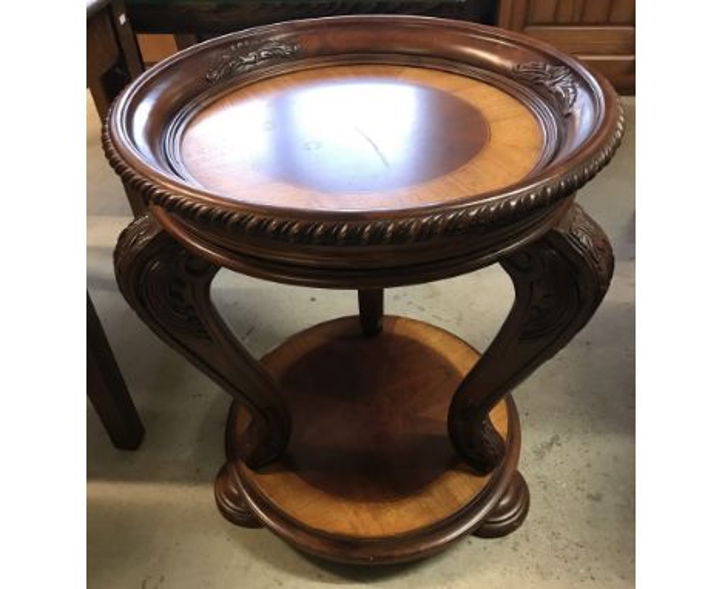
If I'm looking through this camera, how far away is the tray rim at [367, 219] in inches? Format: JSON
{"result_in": 45.4}
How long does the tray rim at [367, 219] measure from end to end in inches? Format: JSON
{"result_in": 25.6}
